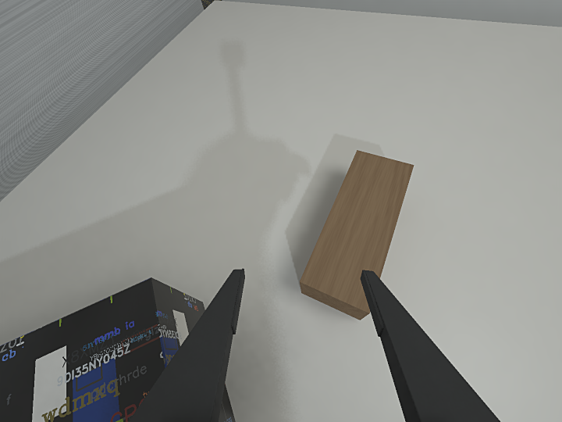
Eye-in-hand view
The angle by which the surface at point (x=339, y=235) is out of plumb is 90°.
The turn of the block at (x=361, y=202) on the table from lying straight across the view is 64°.
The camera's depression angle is 60°.
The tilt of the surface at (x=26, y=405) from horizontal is 0°.
